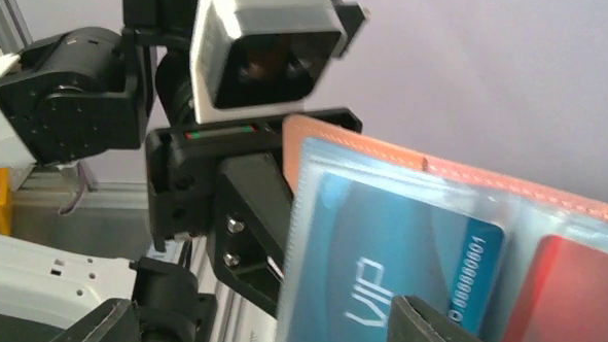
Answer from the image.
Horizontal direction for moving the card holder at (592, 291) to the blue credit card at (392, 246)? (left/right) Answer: Left.
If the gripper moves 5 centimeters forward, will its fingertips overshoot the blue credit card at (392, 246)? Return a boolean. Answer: True
